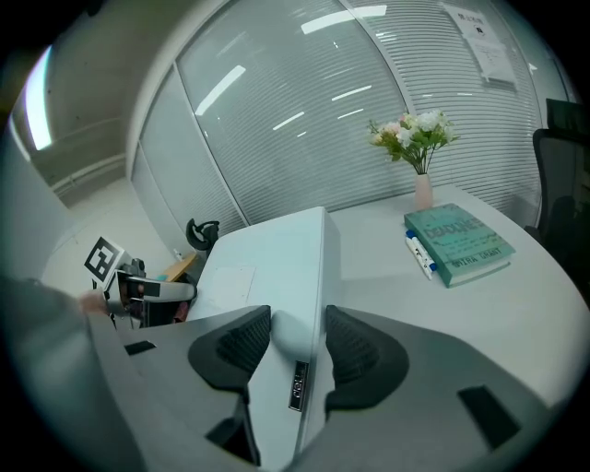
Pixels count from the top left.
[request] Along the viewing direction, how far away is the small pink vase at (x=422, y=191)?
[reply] Looks like 0.341 meters.
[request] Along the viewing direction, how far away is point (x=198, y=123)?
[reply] Looks like 0.708 meters.
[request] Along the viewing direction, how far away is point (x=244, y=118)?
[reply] Looks like 0.635 meters.
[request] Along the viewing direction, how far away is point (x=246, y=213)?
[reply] Looks like 0.992 meters.
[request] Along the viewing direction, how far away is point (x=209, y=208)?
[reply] Looks like 1.092 meters.
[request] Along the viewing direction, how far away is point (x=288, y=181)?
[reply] Looks like 0.767 meters.
